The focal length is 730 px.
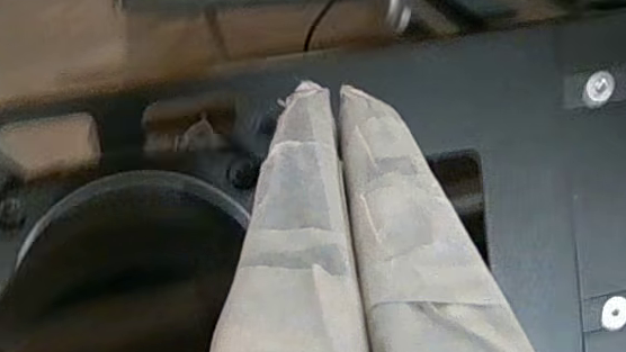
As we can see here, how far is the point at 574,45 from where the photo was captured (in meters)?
0.288

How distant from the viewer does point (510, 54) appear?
0.282 m

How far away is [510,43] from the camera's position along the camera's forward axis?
28.1 centimetres

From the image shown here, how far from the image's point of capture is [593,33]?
28.9 cm

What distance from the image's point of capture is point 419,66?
0.899 ft
